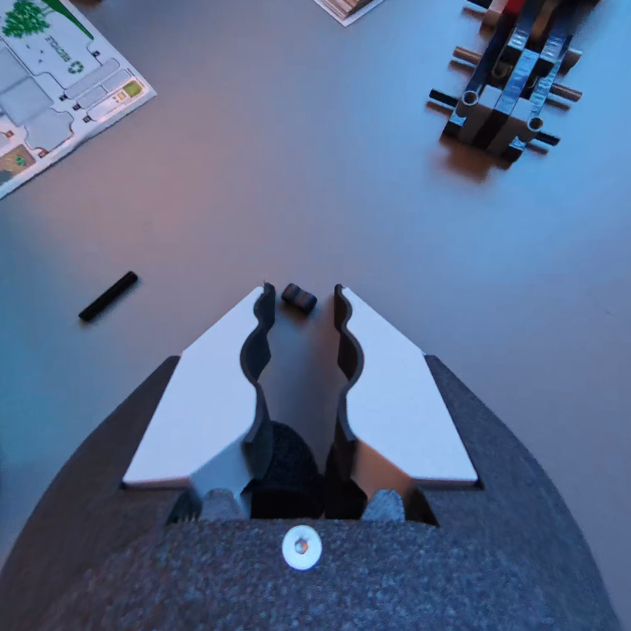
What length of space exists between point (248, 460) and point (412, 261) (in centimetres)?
12.4

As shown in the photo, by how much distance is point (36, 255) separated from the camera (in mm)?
156

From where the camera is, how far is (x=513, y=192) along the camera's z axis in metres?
0.169

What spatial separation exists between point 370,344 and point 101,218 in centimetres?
15.2

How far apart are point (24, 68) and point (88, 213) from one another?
10.4 cm

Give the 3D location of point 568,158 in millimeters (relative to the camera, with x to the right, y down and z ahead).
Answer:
(133, -82, 175)

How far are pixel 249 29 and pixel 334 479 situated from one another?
0.814 feet

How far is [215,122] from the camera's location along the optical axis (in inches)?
6.94

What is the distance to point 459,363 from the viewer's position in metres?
0.148

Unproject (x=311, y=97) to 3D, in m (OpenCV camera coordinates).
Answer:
(-0.002, -0.119, 0.181)

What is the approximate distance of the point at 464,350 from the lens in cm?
14.9

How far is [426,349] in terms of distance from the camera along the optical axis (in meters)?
0.149

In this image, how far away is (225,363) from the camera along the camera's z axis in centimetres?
9.1

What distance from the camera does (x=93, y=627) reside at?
40mm

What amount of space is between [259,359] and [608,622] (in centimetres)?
8.8

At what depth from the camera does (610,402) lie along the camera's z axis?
145 millimetres

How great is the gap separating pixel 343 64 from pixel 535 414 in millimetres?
208

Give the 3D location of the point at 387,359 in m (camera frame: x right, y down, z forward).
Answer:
(0.021, 0.014, 0.094)
